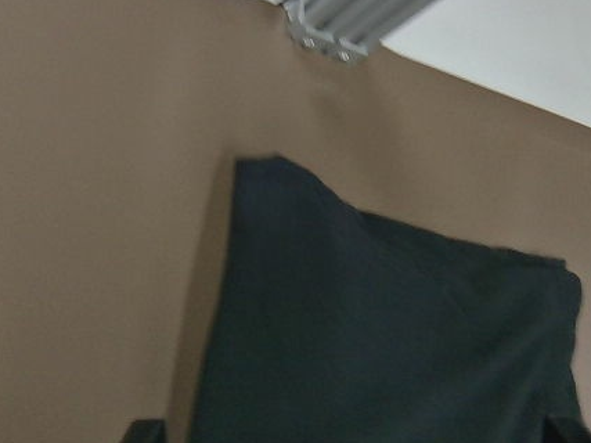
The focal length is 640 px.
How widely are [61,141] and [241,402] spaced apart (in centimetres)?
18.8

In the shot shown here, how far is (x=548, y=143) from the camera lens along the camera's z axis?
0.537 metres

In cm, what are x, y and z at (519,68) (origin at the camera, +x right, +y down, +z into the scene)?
(22.6, -15.5, 64.3)

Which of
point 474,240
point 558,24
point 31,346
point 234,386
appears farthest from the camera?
point 558,24

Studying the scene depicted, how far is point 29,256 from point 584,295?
409 mm

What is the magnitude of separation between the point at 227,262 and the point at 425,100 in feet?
0.696

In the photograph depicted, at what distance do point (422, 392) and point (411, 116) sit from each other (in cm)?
20.7

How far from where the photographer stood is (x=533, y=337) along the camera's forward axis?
474mm

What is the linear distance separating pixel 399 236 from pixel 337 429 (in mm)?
141

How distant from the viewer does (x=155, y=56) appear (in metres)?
0.423

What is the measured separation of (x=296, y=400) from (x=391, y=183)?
0.577 feet

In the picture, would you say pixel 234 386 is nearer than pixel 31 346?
No

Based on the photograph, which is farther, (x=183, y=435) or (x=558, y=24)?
(x=558, y=24)

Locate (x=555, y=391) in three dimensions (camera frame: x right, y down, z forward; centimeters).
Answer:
(18.8, 12.2, 46.8)

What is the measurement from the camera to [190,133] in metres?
0.421

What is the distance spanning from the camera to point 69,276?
0.367m

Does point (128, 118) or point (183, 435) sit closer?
point (183, 435)

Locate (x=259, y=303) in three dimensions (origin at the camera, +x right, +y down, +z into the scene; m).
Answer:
(-0.023, 0.052, 0.409)

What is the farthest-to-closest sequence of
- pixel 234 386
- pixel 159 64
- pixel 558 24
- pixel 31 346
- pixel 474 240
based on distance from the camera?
1. pixel 558 24
2. pixel 474 240
3. pixel 159 64
4. pixel 234 386
5. pixel 31 346

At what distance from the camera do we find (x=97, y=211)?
1.256 feet

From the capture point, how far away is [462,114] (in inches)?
20.21

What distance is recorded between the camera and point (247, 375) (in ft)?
1.276

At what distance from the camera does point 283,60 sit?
1.540 feet
